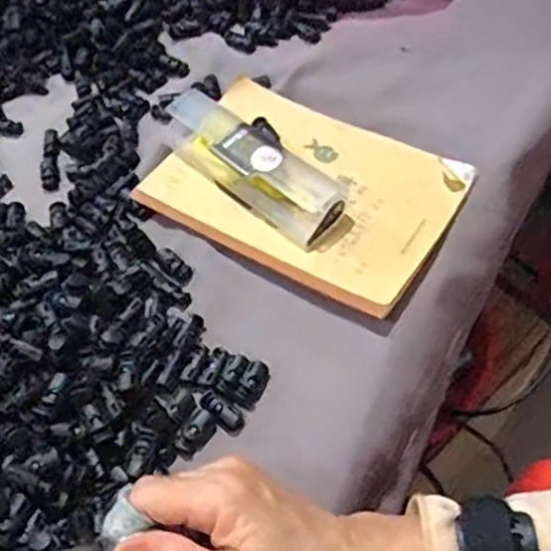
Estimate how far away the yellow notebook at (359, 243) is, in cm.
48.8
